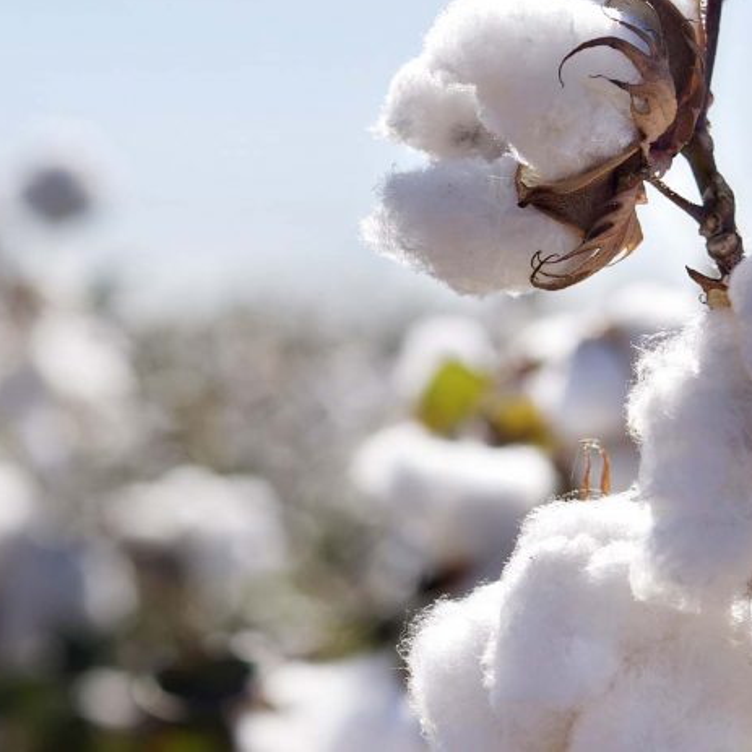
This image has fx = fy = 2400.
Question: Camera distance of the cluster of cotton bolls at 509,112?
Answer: Around 50.9cm.

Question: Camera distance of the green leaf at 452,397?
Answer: Around 113.7cm.

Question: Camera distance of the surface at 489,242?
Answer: Around 52.3cm.

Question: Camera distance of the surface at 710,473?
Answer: Around 48.8cm.

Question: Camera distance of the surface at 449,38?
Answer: Around 51.4cm.

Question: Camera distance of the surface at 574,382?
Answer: Around 98.0cm.

